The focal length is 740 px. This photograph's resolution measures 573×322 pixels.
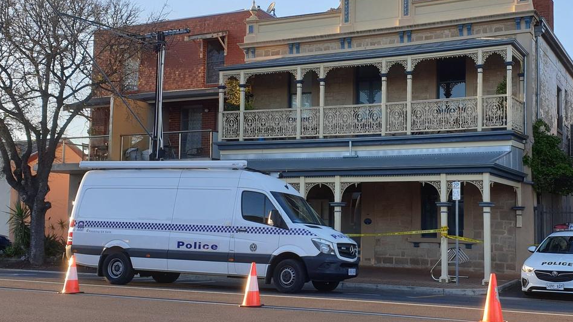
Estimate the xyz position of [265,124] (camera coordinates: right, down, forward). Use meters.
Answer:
(-0.65, -1.15, 23.19)

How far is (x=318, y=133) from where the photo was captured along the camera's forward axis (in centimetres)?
2252

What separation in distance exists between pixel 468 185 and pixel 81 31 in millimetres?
12123

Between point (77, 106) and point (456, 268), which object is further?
point (77, 106)

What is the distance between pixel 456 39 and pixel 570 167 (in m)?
5.00

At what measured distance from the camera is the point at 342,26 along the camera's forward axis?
23.5m

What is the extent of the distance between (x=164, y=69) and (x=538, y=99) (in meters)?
13.8

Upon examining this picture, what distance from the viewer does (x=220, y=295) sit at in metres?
14.0

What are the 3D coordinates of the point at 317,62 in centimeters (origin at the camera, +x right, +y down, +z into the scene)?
(91, -292, 2200)

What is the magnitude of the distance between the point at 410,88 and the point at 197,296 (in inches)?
389

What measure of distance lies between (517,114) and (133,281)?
11.3 meters

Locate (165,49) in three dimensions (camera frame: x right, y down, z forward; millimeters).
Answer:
(-3585, -3294, 22057)

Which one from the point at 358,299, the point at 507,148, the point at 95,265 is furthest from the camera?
the point at 507,148

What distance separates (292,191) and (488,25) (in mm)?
9114

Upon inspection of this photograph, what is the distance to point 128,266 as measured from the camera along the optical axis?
1614 centimetres

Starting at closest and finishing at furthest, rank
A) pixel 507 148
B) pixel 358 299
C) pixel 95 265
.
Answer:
pixel 358 299
pixel 95 265
pixel 507 148

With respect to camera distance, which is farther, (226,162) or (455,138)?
(455,138)

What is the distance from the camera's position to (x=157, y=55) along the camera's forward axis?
70.4 feet

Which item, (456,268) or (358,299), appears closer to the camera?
(358,299)

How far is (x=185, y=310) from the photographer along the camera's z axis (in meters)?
11.3

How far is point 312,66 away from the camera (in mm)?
22203

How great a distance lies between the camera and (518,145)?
2049 centimetres

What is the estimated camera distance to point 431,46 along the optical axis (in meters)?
22.0
